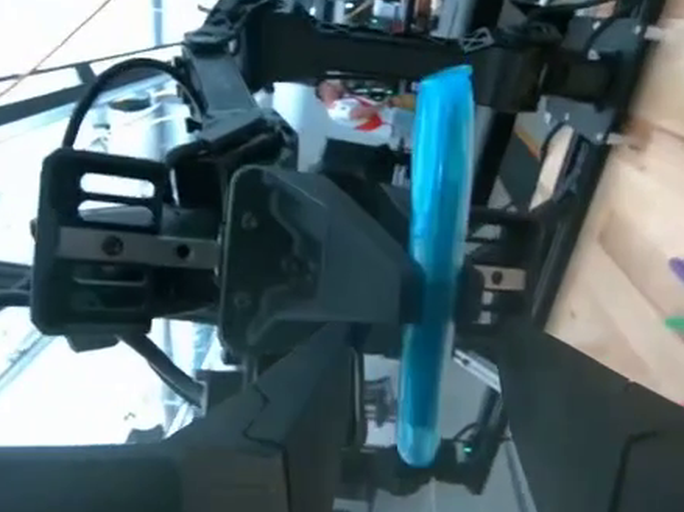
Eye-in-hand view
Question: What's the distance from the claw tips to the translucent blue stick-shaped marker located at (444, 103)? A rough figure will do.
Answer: Estimated at 5 cm.

